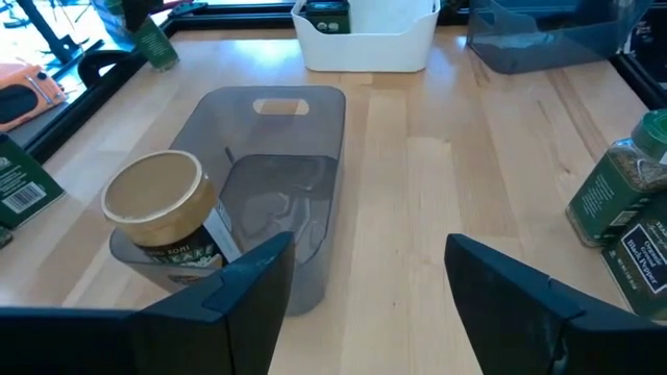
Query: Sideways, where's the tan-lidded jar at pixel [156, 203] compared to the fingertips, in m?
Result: left 0.122
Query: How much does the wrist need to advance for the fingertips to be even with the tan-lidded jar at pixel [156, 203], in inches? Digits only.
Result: 3.8
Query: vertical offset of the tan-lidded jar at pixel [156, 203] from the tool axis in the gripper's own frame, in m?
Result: down 0.023
